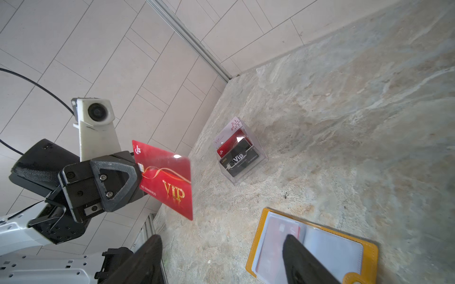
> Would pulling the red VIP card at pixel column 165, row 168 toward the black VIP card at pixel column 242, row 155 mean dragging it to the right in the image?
Yes.
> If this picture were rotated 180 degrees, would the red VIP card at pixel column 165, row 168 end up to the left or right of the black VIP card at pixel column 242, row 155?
Right.
